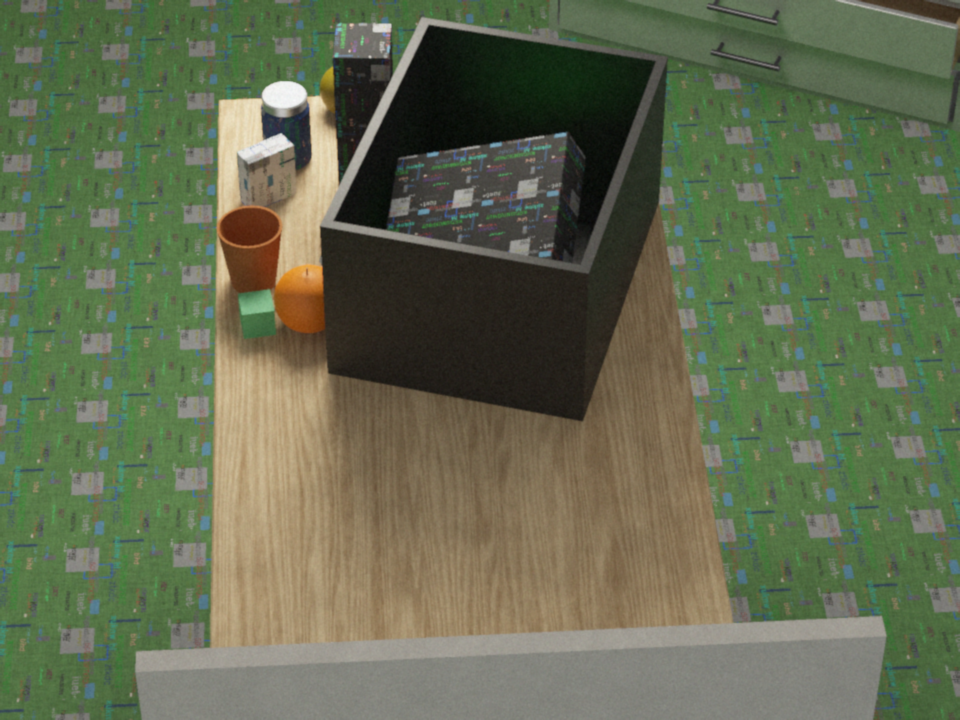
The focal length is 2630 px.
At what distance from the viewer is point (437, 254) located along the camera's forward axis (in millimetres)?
2832

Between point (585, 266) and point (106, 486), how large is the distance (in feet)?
4.38

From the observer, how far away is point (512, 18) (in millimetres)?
4792

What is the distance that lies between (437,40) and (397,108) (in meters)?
0.13

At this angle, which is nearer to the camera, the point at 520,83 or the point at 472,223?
the point at 472,223

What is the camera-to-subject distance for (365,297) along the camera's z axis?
2.90 metres

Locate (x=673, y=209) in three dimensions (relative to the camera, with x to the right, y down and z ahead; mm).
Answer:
(324, -252, 4394)

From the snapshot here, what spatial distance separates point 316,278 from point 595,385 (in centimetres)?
34.2

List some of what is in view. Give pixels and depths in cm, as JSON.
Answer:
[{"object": "jar", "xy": [288, 118], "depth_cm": 321.0}, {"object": "cube", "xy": [257, 314], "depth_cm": 302.3}]

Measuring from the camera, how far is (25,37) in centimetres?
474.8

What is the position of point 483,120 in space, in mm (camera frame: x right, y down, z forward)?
(4, -292, 3198)

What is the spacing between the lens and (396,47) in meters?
4.73

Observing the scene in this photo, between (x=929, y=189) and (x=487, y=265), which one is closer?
(x=487, y=265)

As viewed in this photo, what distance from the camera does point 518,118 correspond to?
3.18 meters

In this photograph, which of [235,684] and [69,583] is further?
[69,583]

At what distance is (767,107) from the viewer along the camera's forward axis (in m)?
4.60

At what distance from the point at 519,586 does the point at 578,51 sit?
688 millimetres

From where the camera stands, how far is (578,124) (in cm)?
316.3
